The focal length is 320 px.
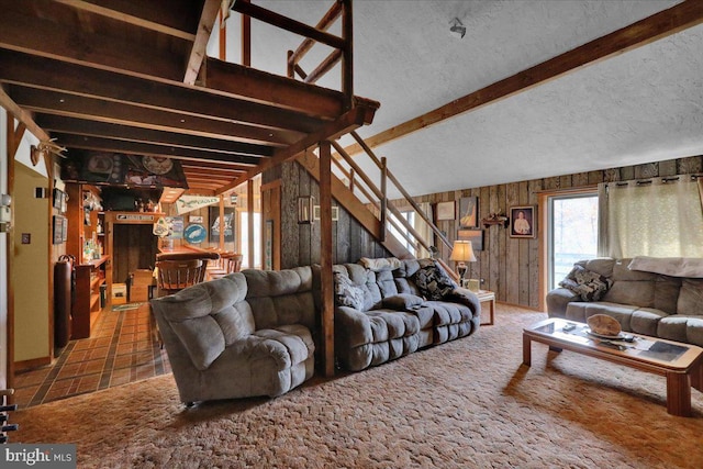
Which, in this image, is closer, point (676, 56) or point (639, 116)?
point (676, 56)

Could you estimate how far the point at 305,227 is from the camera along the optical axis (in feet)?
13.3

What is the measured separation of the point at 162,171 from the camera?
412cm

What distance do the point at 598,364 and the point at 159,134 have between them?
16.5ft

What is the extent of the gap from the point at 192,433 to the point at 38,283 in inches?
96.8

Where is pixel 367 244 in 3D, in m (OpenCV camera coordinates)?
(0.22, 0.14, 4.44)

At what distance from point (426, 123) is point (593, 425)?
12.8 feet

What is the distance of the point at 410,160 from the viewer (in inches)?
244

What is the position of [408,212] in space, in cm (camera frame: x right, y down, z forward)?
(147, -57, 820)

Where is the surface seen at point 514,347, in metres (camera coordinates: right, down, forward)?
(1.91, 1.32, 3.69)

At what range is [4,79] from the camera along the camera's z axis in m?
1.94

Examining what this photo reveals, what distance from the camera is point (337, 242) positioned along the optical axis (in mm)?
4195

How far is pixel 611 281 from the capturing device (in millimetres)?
4238

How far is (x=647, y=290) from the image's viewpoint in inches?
155

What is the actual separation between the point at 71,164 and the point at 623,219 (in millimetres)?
7221

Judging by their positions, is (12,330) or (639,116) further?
(639,116)

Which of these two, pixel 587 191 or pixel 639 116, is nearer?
pixel 639 116

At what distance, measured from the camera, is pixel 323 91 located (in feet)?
8.50

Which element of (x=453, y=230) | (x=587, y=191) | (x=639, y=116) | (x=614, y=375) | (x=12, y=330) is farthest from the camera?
(x=453, y=230)

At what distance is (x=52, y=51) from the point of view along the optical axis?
5.45 ft

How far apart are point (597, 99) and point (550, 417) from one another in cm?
339

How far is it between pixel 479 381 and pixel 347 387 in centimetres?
119

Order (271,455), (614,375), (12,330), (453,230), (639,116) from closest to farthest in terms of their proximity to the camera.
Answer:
(271,455) < (12,330) < (614,375) < (639,116) < (453,230)
